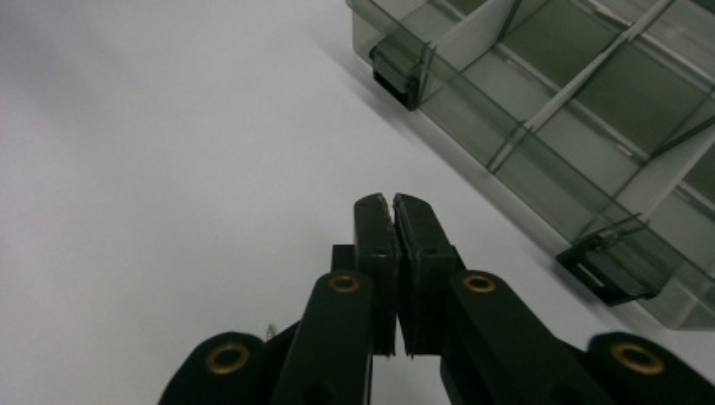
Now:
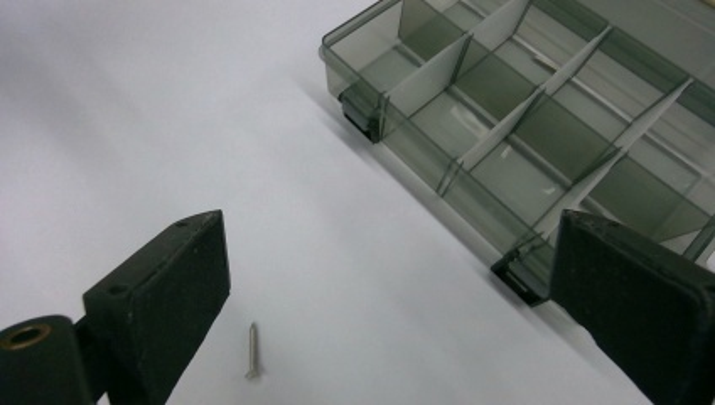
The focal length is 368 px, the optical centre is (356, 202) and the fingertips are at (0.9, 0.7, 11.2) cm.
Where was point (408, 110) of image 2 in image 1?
[457, 65]
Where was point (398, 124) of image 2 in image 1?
[447, 80]
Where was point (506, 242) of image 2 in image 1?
[575, 228]
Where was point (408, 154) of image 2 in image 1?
[454, 122]
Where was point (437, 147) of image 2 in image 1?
[498, 108]
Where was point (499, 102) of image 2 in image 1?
[562, 59]
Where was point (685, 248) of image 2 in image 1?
out of view
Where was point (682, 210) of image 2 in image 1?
out of view
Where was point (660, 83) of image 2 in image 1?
out of view
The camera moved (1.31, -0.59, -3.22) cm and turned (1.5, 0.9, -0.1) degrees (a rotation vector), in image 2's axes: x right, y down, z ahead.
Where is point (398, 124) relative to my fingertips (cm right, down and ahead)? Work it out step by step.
Match in image 1: (447, 80)
Lens distortion: small
Corrected for the turn = (447, 80) rotated by (-1.5, -0.9, 0.1) degrees = (440, 91)
Shift in x = 440 - 398 = 42 px
Pixels from centre = 440 - 356 = 84 px
Depth = (focal length × move right - pixels from centre × move ahead) / shift = (368 × 1.31 - 84 × (-3.22)) / 42 = (482.08 - (-270.48)) / 42 = 752.56 / 42 = 17.9 cm
Right of the camera = (x - centre x) × depth / focal length = (398 - 356) × 17.9 / 368 = 2.0 cm
Down from the camera = (y - centre y) × depth / focal length = (124 - 202) × 17.9 / 368 = -3.8 cm
From the fingertips = (right, down, depth) - fingertips = (2.0, -3.8, 17.9) - (0.9, 0.7, 11.2) = (1.1, -4.5, 6.7) cm
Between the fingers? no
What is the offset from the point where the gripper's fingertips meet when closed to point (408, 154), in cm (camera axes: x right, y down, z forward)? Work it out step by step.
Match in image 1: (454, 122)
Lens distortion: small
Corrected for the turn = (454, 122) rotated by (-1.5, -0.9, 0.1) degrees = (447, 132)
Shift in x = 447 - 408 = 39 px
Pixels from centre = 447 - 356 = 91 px
Depth = (focal length × move right - pixels from centre × move ahead) / shift = (368 × 1.31 - 91 × (-3.22)) / 39 = (482.08 - (-293.02)) / 39 = 775.1 / 39 = 19.9 cm
Right of the camera = (x - centre x) × depth / focal length = (408 - 356) × 19.9 / 368 = 2.8 cm
Down from the camera = (y - centre y) × depth / focal length = (154 - 202) × 19.9 / 368 = -2.6 cm
From the fingertips = (right, down, depth) - fingertips = (2.8, -2.6, 19.9) - (0.9, 0.7, 11.2) = (1.9, -3.3, 8.7) cm
Between the fingers? no
